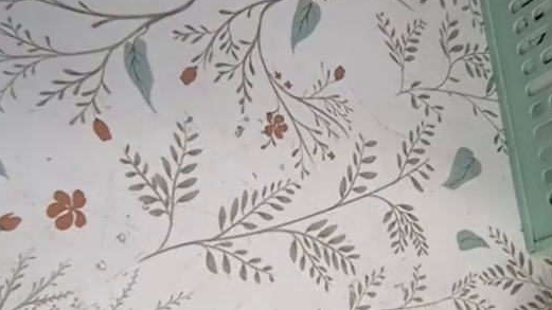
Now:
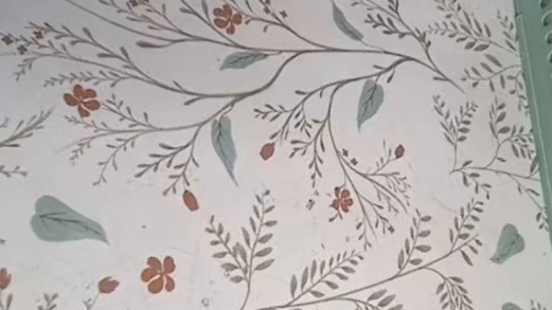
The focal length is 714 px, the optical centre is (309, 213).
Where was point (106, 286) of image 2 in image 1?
[7, 223]
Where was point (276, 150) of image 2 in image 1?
[198, 74]
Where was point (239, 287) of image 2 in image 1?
[160, 220]
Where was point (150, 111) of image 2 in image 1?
[53, 35]
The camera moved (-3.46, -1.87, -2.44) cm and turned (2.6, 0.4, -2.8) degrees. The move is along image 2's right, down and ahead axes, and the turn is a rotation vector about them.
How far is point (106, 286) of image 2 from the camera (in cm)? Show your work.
Same point in image 1: (7, 223)
Lens distortion: small
With the camera's turn undone = (7, 223) rotated by (-2.6, -0.4, 2.8) degrees = (0, 241)
Disparity in x = 0 − 106 = -106 px
Pixels from centre = 0 − 309 = -309 px
Depth = (focal length × move right − pixels from centre × move ahead) ÷ disparity = (714 × (-3.46) − (-309) × (-2.44)) ÷ (-106) = (-2470.44 − 753.96) ÷ (-106) = -3224.4 ÷ (-106) = 30.4 cm
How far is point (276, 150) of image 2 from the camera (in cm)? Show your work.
Same point in image 1: (198, 74)
Lens distortion: small, but non-square pixels can throw off triangulation
Estimated depth ≈ 36.1 cm
